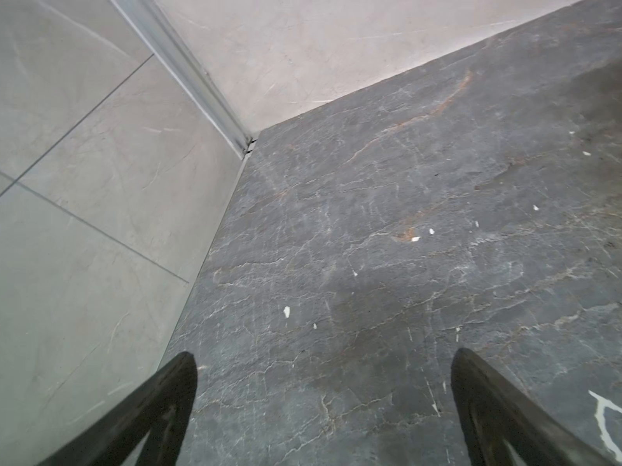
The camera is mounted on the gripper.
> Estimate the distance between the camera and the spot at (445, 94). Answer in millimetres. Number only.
302
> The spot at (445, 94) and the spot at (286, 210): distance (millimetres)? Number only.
234
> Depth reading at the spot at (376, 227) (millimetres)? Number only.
248
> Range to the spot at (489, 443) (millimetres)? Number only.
78
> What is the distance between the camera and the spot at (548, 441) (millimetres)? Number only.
56
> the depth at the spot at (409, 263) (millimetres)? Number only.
213
